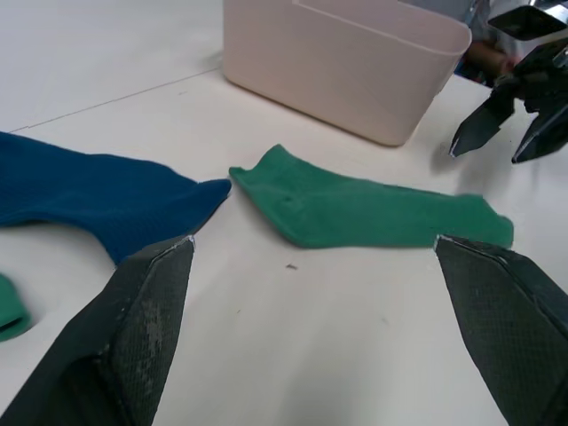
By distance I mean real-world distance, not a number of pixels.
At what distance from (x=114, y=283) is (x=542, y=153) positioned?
31.5 centimetres

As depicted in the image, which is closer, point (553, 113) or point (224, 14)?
point (553, 113)

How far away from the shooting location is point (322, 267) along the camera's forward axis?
21.4 centimetres

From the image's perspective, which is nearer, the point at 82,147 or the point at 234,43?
the point at 82,147

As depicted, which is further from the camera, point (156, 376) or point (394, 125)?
point (394, 125)

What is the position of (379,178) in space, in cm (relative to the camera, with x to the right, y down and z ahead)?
(8.2, -2.8, 30.6)

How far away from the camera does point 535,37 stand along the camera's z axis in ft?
0.864

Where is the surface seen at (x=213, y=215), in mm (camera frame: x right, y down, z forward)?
(-47, 3, 230)

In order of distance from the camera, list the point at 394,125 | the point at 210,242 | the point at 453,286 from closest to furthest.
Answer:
the point at 453,286
the point at 210,242
the point at 394,125

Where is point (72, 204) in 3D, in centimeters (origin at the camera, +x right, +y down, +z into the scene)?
(-12.1, -0.4, 19.8)

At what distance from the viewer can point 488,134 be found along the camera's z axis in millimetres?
311

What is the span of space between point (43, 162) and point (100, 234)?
93 mm

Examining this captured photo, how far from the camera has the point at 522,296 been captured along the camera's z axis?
0.213 ft

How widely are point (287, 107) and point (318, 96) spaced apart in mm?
44

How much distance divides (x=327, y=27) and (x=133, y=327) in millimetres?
302

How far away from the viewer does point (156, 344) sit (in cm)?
7.0

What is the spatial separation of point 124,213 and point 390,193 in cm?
18.8

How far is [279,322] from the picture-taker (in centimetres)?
18.2

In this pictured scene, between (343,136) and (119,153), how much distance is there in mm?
206

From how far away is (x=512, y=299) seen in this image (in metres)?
0.067

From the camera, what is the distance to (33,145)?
23.8cm

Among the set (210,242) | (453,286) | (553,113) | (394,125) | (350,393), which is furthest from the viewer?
(394,125)

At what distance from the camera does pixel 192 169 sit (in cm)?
26.0
